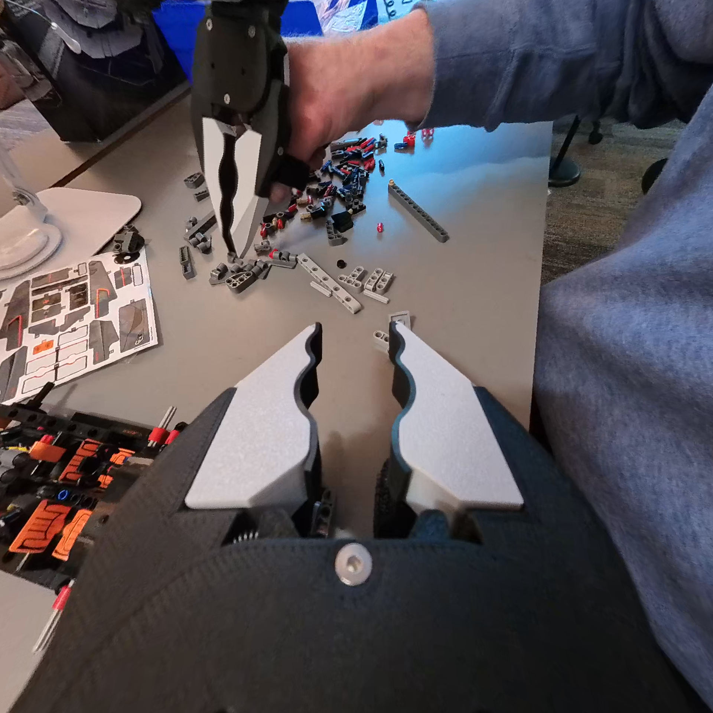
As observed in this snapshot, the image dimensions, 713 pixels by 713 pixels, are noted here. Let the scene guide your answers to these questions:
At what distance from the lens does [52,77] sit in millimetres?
386

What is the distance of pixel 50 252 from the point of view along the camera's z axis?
1.016 feet

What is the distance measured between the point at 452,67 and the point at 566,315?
0.220 metres

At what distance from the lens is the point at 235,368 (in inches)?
9.09

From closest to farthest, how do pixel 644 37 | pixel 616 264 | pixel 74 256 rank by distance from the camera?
pixel 616 264 → pixel 644 37 → pixel 74 256

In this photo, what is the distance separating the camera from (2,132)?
7.086ft

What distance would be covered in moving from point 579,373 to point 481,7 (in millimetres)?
286

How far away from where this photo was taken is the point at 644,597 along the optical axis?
5.97 inches

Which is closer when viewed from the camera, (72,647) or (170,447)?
(72,647)

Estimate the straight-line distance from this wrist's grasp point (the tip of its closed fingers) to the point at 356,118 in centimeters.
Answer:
21.0

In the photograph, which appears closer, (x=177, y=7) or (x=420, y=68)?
(x=420, y=68)

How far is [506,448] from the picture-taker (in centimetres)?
7.3

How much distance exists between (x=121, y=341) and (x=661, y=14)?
1.584ft

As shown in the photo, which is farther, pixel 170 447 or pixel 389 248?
pixel 389 248

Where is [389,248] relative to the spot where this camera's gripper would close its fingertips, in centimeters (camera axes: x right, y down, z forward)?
(3.1, -8.7, 13.4)

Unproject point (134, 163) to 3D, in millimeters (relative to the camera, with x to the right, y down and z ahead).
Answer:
(-303, -264, 410)

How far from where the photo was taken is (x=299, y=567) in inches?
1.91

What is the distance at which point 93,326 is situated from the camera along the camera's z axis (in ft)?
0.857

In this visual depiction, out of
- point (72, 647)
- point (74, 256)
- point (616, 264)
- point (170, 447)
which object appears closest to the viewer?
point (72, 647)

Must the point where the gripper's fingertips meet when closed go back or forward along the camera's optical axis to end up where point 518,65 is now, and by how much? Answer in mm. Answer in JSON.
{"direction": "forward", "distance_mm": 93}

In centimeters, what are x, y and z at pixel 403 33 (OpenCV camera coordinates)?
(3.7, -25.1, 23.2)

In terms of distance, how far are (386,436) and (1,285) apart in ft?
1.318

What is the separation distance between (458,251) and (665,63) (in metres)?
0.212

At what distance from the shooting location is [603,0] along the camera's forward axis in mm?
229

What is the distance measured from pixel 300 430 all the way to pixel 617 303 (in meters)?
0.207

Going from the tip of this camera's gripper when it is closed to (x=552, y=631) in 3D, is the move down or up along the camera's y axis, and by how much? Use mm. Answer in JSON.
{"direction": "down", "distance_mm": 54}

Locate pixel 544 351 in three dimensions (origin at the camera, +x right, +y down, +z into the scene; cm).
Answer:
(13.9, -0.4, 22.1)
